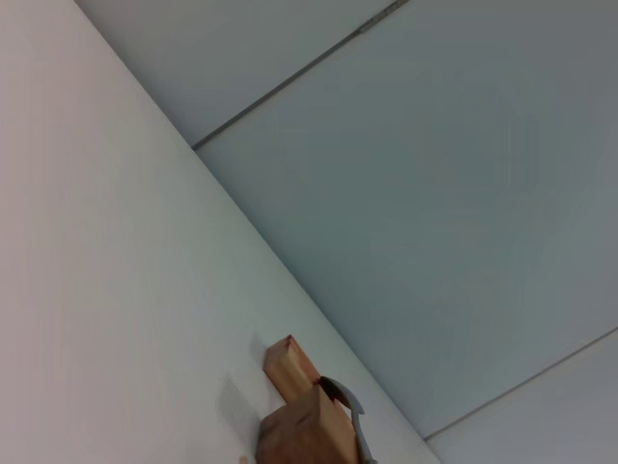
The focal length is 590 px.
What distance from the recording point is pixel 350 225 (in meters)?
0.510

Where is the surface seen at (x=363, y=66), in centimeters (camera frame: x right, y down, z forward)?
(4.7, -12.9, 45.2)

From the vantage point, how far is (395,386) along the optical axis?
59.8cm

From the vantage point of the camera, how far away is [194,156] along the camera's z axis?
44.6 centimetres

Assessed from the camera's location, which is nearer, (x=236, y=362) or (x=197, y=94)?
(x=236, y=362)

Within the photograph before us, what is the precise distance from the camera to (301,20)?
0.430 metres

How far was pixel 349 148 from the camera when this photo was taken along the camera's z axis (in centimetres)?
47.9

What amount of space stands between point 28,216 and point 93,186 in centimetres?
5.9

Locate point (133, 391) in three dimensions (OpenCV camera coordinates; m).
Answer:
(-0.047, 0.044, 0.167)

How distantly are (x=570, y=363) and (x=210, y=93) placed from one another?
45.5 cm

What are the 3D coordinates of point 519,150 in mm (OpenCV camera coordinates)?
(184, -71, 500)

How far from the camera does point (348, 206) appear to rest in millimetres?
502

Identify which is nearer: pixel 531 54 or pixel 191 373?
pixel 191 373

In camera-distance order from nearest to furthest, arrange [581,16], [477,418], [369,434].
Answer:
[369,434] → [581,16] → [477,418]

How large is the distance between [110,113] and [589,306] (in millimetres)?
490

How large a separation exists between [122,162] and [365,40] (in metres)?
0.239

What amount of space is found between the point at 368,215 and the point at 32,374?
0.396 meters

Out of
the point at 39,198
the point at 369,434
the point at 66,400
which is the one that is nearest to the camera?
the point at 66,400

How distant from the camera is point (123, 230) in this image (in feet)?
0.755

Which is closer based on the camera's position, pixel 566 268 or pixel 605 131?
pixel 605 131

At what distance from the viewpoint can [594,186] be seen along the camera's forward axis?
0.525m

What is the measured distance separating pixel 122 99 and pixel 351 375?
0.277 m

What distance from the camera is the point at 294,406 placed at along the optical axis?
22.9 cm
